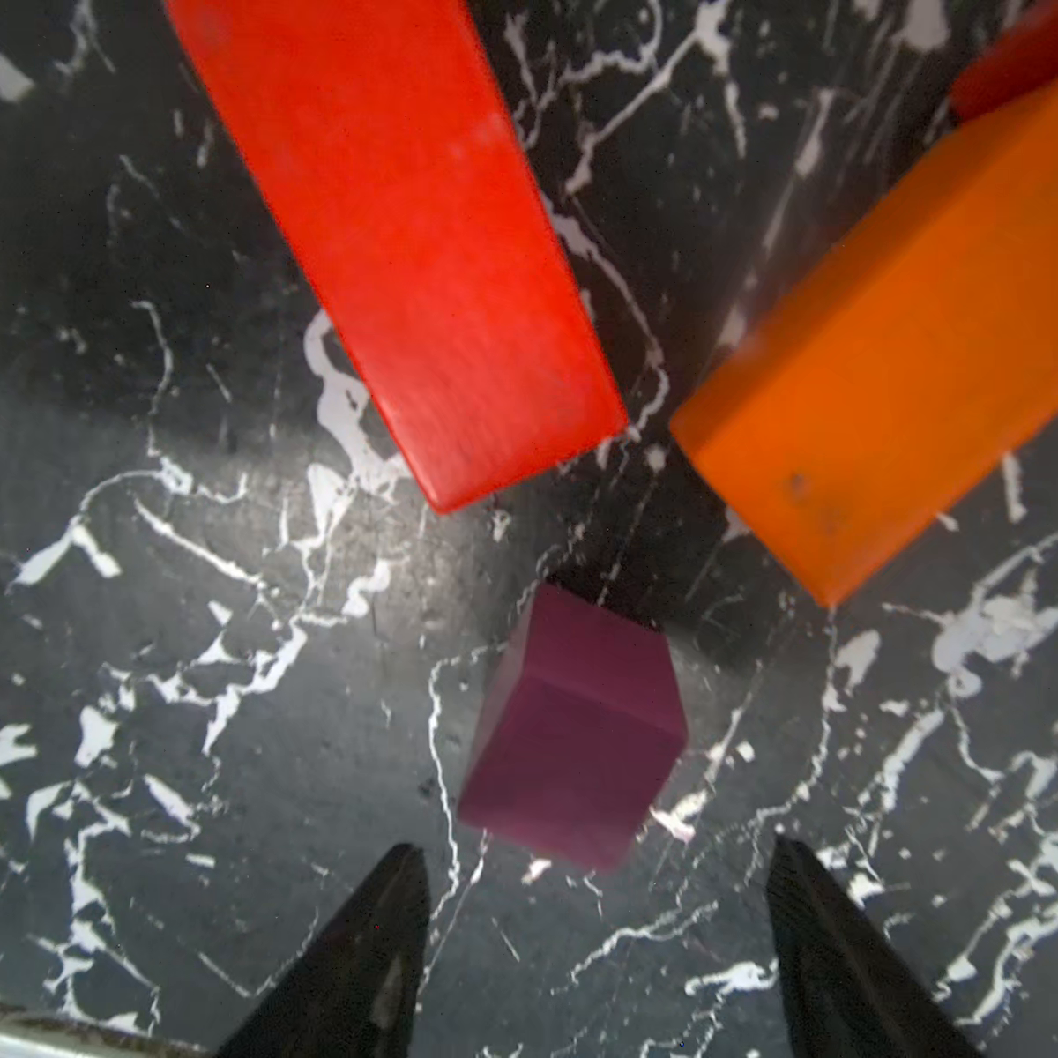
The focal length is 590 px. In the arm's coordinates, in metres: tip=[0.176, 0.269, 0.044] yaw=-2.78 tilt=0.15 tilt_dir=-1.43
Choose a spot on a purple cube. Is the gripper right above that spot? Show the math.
Purple cube: pixel (577, 733)
Going straight down, the gripper lands at: (636, 856)
Error right in the picture ≈ -0.010 m
Error up in the picture ≈ 0.023 m
Picture right, in the arm's axes = (cos(yaw), sin(yaw)) = (cos(-2.78), sin(-2.78)) = (-0.935, -0.354)
Picture up, in the arm's axes = (-sin(yaw), cos(yaw)) = (0.354, -0.935)
Move = error right × picture right + error up × picture up = -0.010 × (-0.935, -0.354) + 0.023 × (0.354, -0.935) = (0.017, -0.018) m
Target = tip + move = (0.176, 0.269) + (0.017, -0.018) = (0.193, 0.251) m
Length of the move = √(0.017² + (-0.018)²) = 0.025 m
Lined up (within 0.02 m)? 0.025 ≥ 0.02, so no
